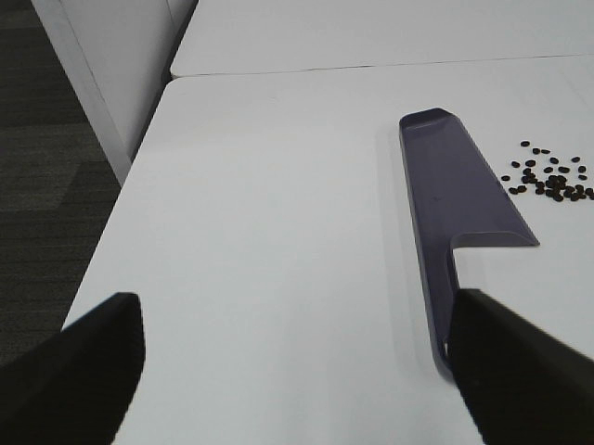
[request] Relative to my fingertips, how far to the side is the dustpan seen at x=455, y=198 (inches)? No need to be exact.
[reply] right 7
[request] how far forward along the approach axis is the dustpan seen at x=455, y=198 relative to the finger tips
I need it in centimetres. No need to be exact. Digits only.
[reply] 35
